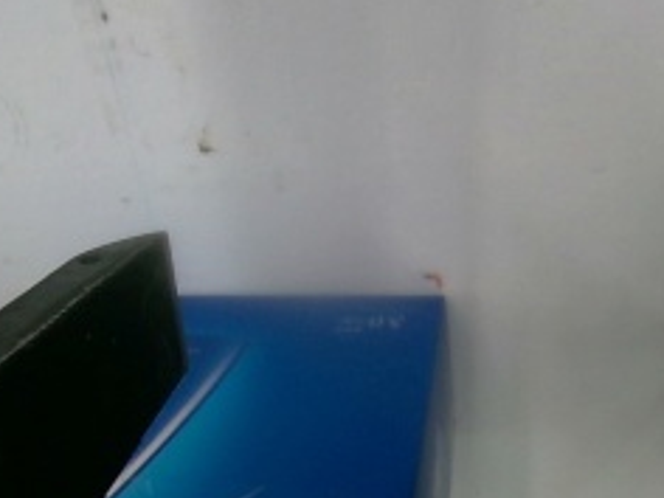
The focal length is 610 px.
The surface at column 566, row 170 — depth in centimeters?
Approx. 28.2 centimetres.
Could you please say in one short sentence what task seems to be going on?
The gripper seems to be approaching or positioned near an object, though the exact task isn't clear.
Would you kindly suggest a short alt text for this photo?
Blurry wrist-camera view of a pale, marked surface
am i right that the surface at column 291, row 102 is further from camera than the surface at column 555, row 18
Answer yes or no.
Yes.
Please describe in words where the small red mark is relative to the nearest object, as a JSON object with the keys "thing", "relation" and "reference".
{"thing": "small red mark", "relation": "next to", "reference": "top right corner of the blue box"}
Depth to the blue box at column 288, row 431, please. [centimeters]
Approx. 24.5 centimetres.
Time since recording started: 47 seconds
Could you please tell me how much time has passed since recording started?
47 seconds
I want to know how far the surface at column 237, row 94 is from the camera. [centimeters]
Approx. 30.6 centimetres.
